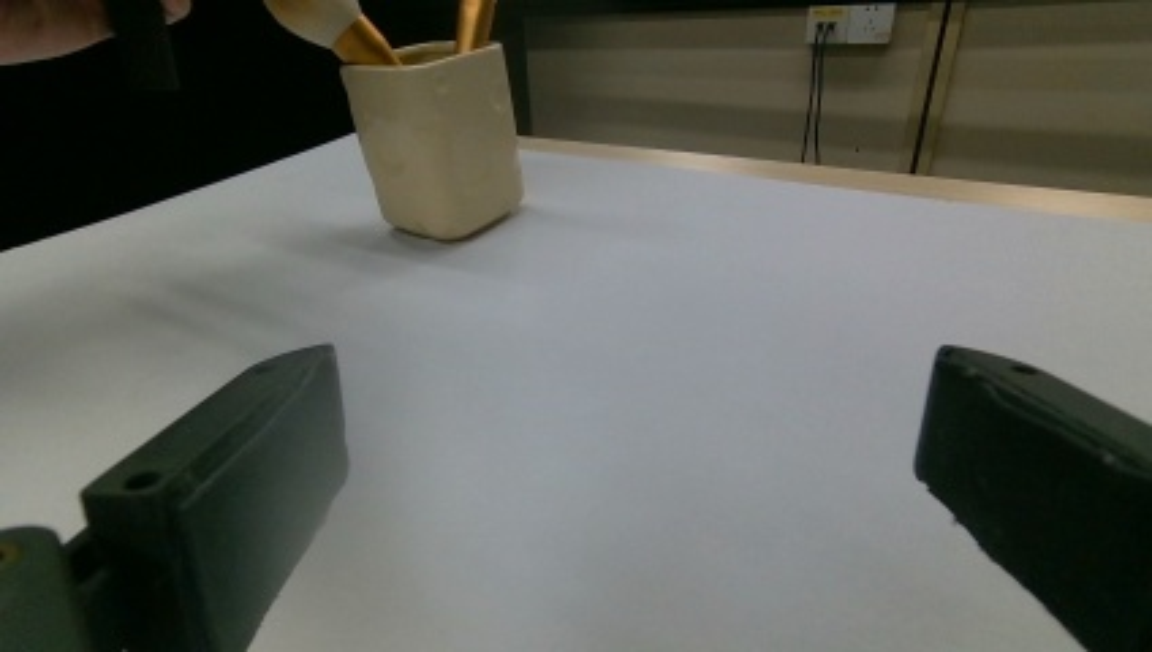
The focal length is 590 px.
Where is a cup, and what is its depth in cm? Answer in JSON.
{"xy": [433, 118], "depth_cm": 33.6}
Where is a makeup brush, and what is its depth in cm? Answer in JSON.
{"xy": [354, 44], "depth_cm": 34.5}
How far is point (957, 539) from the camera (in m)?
0.169
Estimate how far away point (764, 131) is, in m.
1.456
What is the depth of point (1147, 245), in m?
0.293
